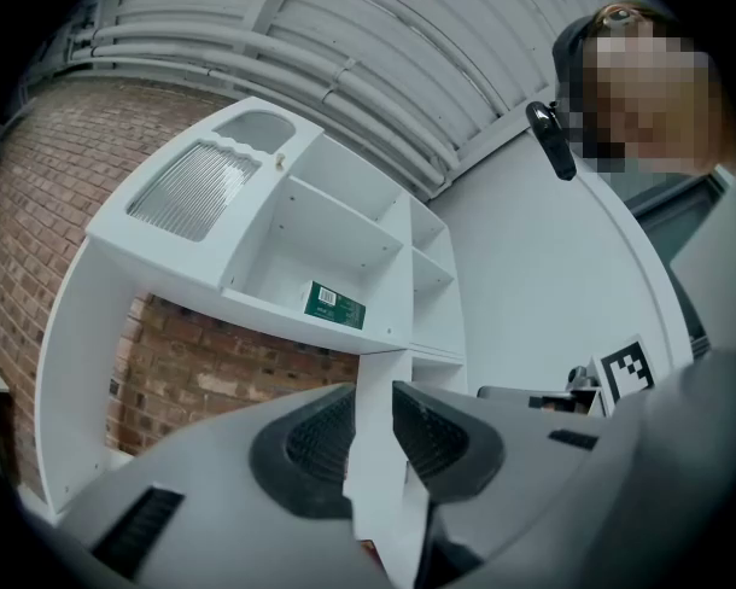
Q1. From the camera's point of view, how much farther is the spot at (515, 305) than the spot at (352, 336) in meters?
A1. 0.380

Q2. Which of the spot at (500, 336) or the flat green pack at (336, 305) is the shorter distance from the camera?
A2. flat green pack at (336, 305)

Q3. Could you check which is nearer to the camera, the spot at (227, 298) or the spot at (238, 319)?
A3. spot at (227, 298)

Q4. how far away is the spot at (418, 339) from the camera in this shot
Measure in meters.
A4. 0.758

Q5. How distant is the flat green pack at (336, 305) from the spot at (515, 305) in meters?
A5. 0.867

Q6. Camera-to-spot at (327, 157) range in meters?
A6. 0.598

Q7. Estimate the distance that separates the spot at (227, 298) and the spot at (352, 336). Measure in meters.
A7. 0.239

Q8. Next, the distance between the spot at (327, 157) and the spot at (500, 336). Measure in meters.
A8. 1.104

